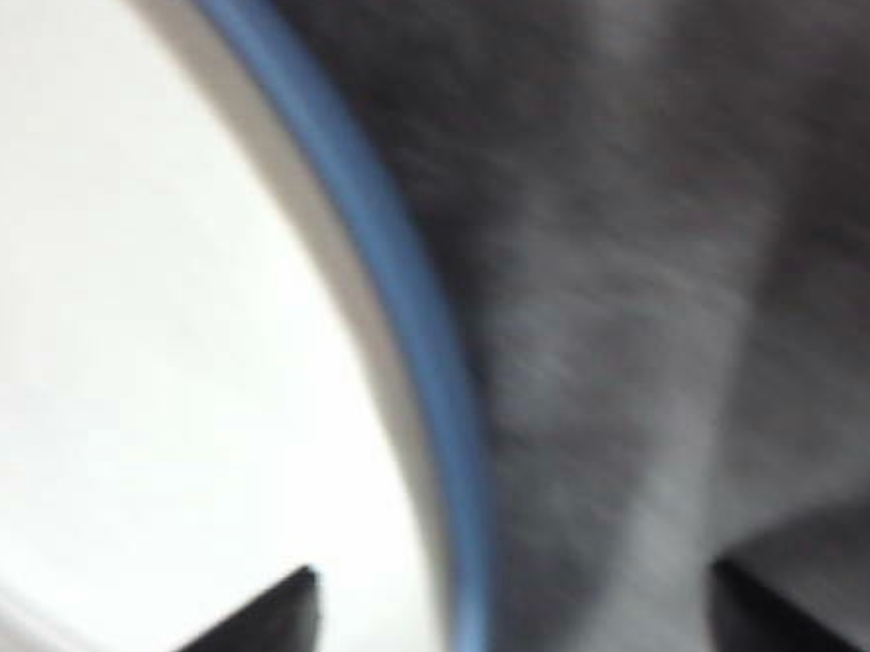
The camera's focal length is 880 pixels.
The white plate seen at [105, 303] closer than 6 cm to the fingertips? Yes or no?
No
